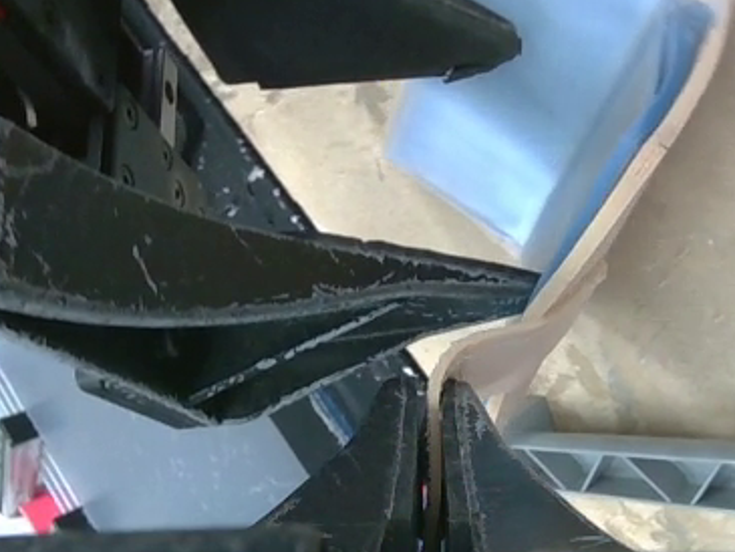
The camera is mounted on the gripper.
I'd like the distance from the camera to the surface at (699, 37). (in inches) Roughly is fine.
Answer:
7 inches
What is the Euclidean distance between the surface at (699, 37) and the surface at (379, 250)? (in inches) Roughly is fine.
Answer:
4 inches
What's nearer the camera in this picture, the surface at (496, 283) or the surface at (450, 446)?
Answer:
The surface at (450, 446)
I'd like to know which is nearer the camera: the surface at (101, 97) or the surface at (554, 111).
Answer:
The surface at (101, 97)
